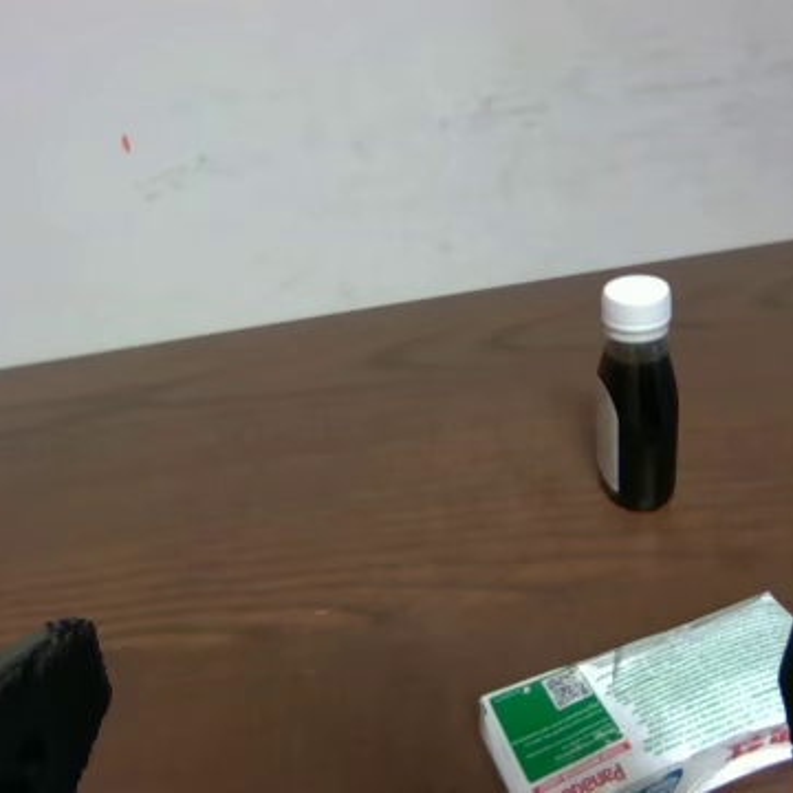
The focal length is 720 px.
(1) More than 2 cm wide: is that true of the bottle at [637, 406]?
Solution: yes
